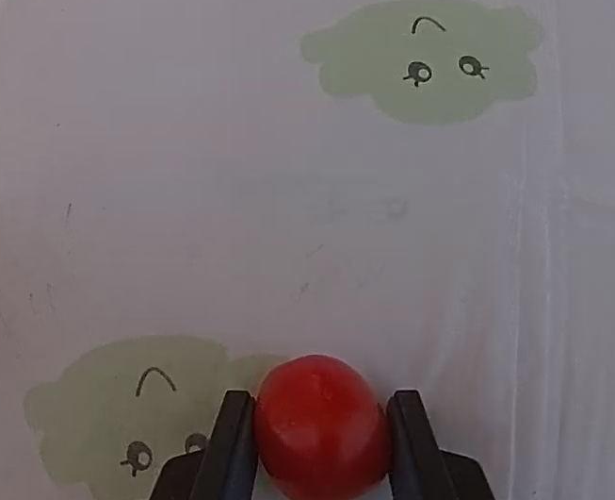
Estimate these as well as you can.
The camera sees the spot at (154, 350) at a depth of 133 millimetres.
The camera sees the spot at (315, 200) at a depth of 141 millimetres.
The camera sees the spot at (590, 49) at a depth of 150 millimetres.
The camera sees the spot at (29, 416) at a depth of 129 millimetres.
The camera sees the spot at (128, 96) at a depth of 155 millimetres.
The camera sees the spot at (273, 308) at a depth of 134 millimetres.
